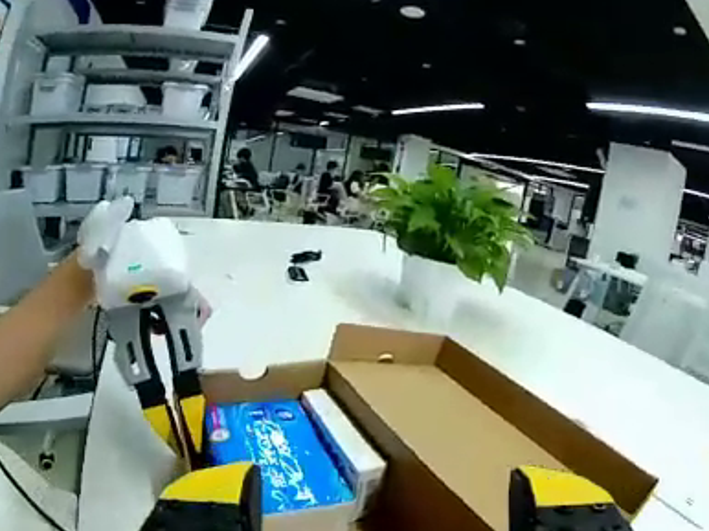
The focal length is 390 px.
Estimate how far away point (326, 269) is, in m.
1.13
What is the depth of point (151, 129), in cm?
214.3
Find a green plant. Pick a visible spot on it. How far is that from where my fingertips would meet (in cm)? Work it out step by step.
Where the fingertips would meet: at (403, 454), depth ≈ 12.8 cm
Green plant: at (445, 219), depth ≈ 77.9 cm
Ahead = object depth − fingertip depth = 77.9 − 12.8 = 65.1 cm
Right of the fingertips ≈ 14.2 cm
Down from the fingertips ≈ -21.3 cm
Total distance = √(ahead² + right² + down²) = √(65.1² + 14.2² + (-21.3)²) = 70.0 cm
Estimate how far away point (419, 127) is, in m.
5.22
